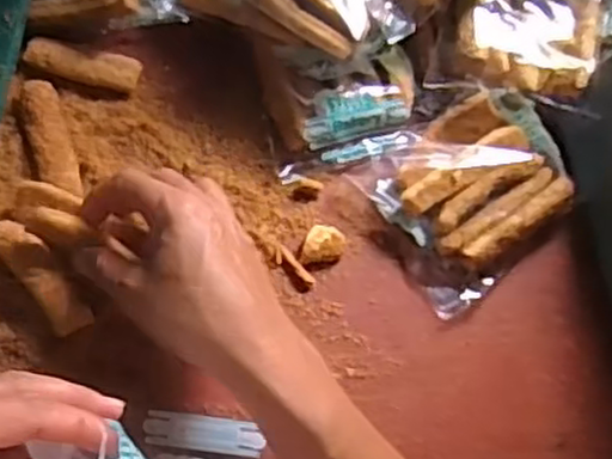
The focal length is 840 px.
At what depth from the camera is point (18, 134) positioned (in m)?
0.452

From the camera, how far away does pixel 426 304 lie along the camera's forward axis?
47.8 cm

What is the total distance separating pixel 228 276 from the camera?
1.212 feet

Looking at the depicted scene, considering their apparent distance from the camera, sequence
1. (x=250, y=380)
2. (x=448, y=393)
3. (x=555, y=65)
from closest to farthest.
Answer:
(x=250, y=380)
(x=448, y=393)
(x=555, y=65)

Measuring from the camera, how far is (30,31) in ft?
1.557

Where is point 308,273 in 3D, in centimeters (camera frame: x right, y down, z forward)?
(0.0, 2.4, 47.0)

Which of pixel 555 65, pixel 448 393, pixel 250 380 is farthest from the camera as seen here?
pixel 555 65

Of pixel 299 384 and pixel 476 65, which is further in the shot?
pixel 476 65

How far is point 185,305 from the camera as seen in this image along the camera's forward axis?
1.169 feet

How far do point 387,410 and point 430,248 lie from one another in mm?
93

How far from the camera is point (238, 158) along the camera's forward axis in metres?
0.485

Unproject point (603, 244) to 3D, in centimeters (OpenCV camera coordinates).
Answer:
(15.5, 0.9, 50.0)

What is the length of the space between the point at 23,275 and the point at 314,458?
17.5cm

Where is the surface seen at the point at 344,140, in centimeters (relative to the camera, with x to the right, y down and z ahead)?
(2.0, -5.0, 49.2)

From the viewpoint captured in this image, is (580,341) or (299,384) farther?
(580,341)

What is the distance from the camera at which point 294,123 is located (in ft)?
1.589

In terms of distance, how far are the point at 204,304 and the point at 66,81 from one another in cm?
19.4

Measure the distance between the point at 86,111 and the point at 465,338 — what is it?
0.243 metres

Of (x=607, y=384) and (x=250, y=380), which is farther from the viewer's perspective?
(x=607, y=384)

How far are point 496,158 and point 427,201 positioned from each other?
4.4 centimetres

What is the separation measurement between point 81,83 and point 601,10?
301 millimetres

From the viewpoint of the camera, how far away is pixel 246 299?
14.48 inches

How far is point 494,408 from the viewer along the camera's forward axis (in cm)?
46.8
